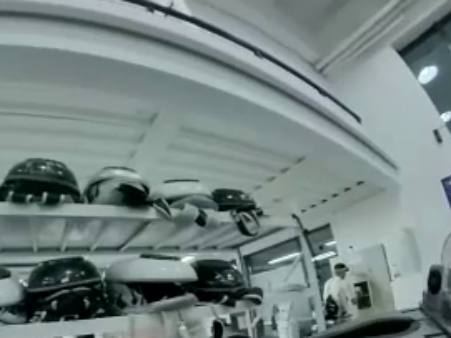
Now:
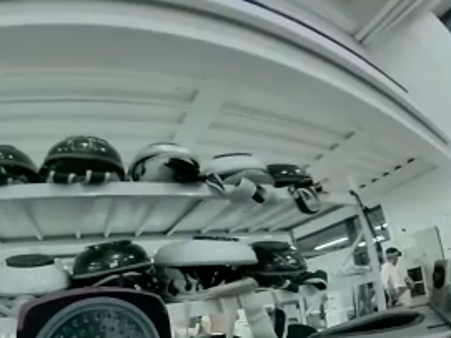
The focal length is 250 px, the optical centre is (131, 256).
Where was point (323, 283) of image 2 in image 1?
[259, 299]
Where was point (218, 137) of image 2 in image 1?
[174, 158]
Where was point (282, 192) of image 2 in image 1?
[224, 216]
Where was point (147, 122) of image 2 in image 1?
[107, 140]
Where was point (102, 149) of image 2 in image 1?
[59, 172]
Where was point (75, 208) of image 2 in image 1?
[32, 225]
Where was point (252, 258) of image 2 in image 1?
[193, 276]
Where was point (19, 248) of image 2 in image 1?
out of view
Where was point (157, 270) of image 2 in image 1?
[107, 285]
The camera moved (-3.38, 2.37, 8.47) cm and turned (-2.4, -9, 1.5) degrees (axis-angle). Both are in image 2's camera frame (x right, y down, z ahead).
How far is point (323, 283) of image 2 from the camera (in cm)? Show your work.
In image 1: (259, 299)
Lens distortion: too large to triangulate
Estimated depth: about 82.7 cm
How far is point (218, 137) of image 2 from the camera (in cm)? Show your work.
In image 1: (174, 158)
Lens distortion: too large to triangulate
Estimated depth: about 212.0 cm
